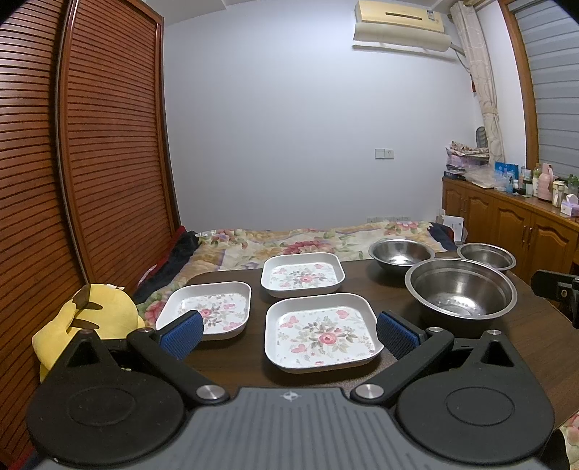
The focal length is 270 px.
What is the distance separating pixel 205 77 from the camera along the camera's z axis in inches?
75.48

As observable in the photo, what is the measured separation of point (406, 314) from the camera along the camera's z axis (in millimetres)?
378

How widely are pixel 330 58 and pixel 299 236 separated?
161.3 centimetres

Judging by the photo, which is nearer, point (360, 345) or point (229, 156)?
point (360, 345)

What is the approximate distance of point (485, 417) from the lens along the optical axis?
0.134 feet

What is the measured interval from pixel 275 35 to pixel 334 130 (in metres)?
1.041

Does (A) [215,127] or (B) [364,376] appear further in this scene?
(A) [215,127]

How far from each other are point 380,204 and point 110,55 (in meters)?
2.260

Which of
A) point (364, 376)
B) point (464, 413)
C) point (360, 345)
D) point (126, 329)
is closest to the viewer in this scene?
point (464, 413)

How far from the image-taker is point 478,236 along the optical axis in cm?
168.7

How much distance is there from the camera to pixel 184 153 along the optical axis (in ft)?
7.103

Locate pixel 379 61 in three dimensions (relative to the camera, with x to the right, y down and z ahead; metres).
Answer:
(0.756, -1.649, 1.834)

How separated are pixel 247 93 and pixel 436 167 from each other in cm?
180.9

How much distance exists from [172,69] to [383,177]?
7.196ft

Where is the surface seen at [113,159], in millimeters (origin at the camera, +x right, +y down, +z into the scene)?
(-705, -354, 836)

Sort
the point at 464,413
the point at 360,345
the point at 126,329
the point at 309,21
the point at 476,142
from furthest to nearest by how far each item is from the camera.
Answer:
the point at 476,142, the point at 309,21, the point at 126,329, the point at 360,345, the point at 464,413

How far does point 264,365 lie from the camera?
312 millimetres

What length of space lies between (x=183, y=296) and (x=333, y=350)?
29.7 centimetres

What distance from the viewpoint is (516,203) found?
1.207 meters

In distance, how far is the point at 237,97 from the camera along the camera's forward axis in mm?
1988

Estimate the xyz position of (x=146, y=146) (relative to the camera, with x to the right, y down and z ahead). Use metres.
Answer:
(-0.707, -0.502, 1.090)

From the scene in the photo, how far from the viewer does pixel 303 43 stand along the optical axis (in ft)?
5.909

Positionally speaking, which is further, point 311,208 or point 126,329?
point 311,208
